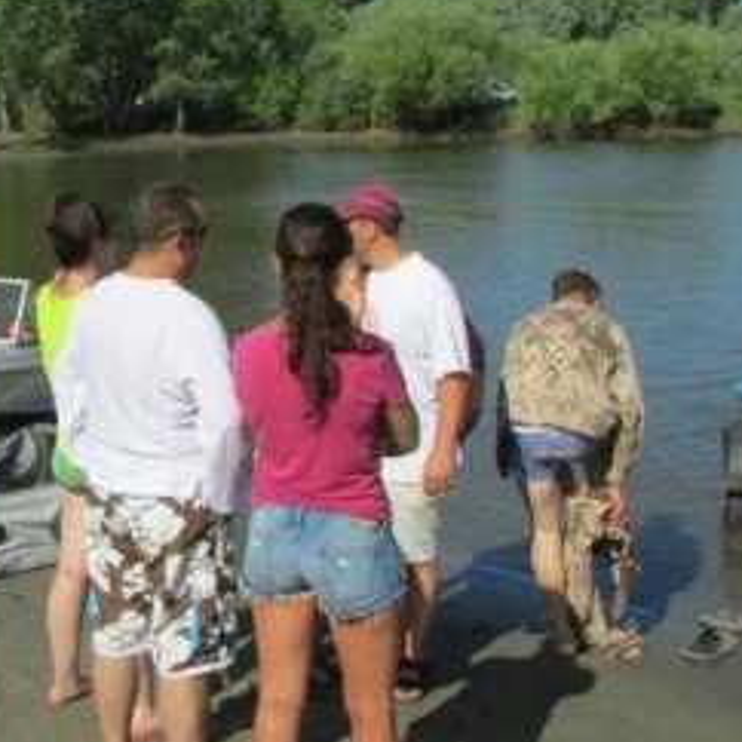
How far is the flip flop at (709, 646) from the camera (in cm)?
652.7
